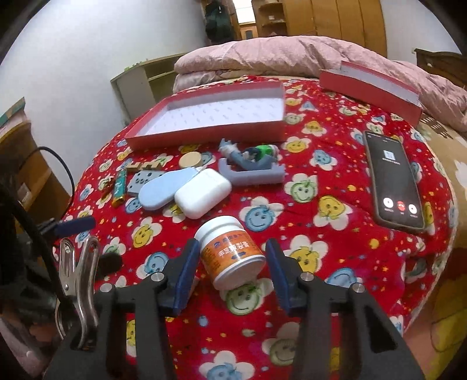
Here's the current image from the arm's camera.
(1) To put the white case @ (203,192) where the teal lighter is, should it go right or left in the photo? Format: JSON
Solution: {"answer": "left"}
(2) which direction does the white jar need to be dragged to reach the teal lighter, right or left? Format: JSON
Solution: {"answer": "left"}
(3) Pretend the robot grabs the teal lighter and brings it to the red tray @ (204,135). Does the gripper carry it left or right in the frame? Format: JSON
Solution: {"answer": "right"}
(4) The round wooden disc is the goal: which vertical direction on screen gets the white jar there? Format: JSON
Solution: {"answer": "up"}
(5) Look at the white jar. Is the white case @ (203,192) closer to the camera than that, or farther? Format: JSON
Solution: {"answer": "farther"}
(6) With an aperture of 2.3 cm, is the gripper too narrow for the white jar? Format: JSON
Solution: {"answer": true}
